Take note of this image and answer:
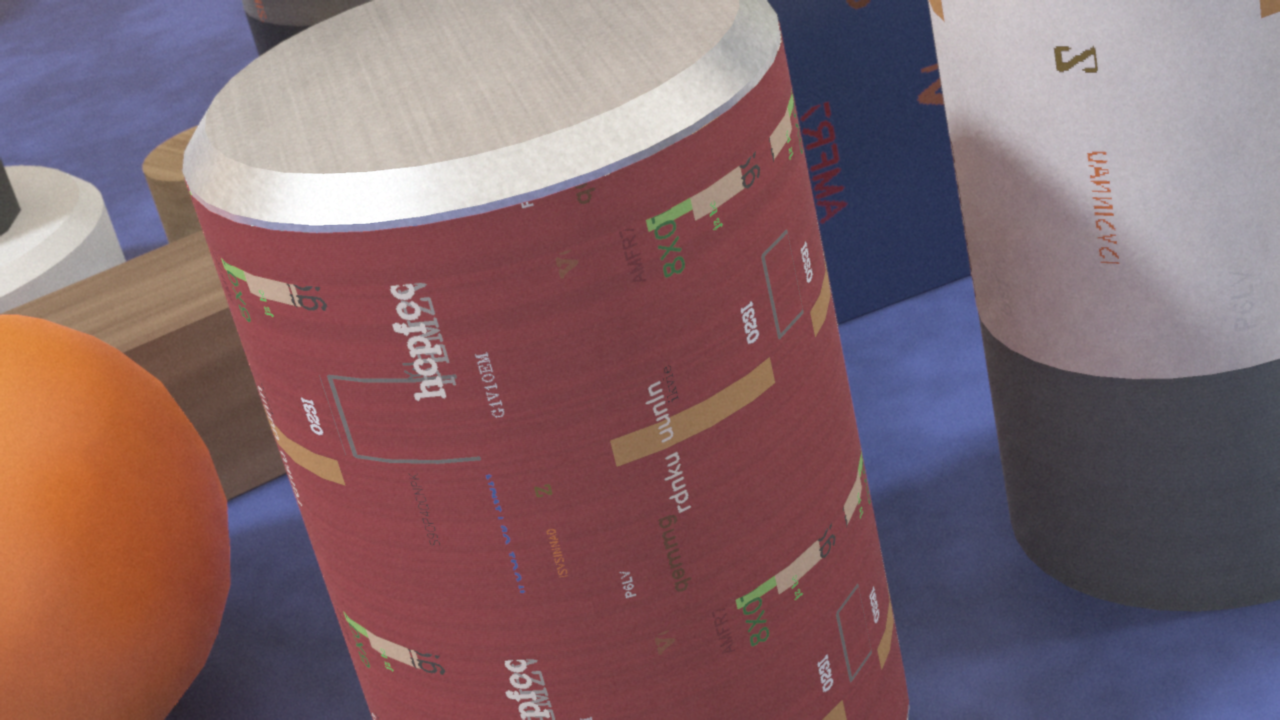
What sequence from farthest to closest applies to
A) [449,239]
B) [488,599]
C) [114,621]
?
1. [114,621]
2. [488,599]
3. [449,239]

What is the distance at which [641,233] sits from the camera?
0.227 metres

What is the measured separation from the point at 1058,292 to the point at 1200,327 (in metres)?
0.020

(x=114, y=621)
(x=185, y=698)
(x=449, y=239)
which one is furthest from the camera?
(x=185, y=698)

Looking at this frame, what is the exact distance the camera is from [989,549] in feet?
1.081

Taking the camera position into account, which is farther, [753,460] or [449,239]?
[753,460]

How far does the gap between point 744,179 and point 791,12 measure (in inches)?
5.74

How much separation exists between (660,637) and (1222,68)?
3.98 inches

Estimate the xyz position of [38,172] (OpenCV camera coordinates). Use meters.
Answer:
(-0.137, -0.043, 0.475)

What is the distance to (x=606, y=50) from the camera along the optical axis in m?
0.242

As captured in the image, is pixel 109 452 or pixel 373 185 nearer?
pixel 373 185

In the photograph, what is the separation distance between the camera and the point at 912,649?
31.2 cm

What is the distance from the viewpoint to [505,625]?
0.812 feet

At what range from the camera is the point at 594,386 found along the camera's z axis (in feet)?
0.762

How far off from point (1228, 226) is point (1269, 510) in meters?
0.046

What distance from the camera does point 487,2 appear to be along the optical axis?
0.876 feet

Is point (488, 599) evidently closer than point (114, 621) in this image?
Yes

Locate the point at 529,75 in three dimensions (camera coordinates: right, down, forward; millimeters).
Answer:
(-13, -33, 240)

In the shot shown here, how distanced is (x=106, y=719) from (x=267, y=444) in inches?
3.91

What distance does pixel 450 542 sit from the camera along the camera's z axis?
0.243 meters

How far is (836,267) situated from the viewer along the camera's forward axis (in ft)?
1.307

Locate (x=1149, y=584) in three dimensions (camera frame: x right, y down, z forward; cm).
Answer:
(7.5, 3.3, 30.6)

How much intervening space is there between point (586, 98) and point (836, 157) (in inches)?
6.50
